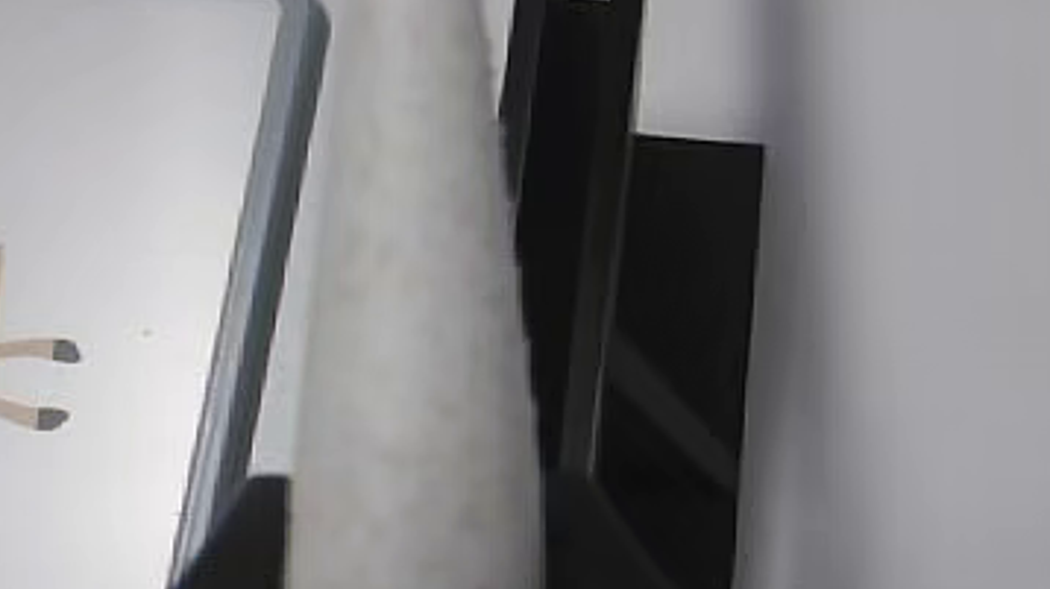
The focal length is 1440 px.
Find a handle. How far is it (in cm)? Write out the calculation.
Location: (415, 402)
Endpoints: (294, 465), (537, 469)
Span in the image = √((537 − 294)² + (469 − 465)²) = 243 px
True span ≈ 1.6 cm
Distance from the camera = focal length × true span ÷ span in the image = 1440 × 1.6 ÷ 243 = 9.5 cm
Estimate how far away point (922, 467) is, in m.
0.31
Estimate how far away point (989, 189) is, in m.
0.33
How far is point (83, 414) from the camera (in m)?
0.33
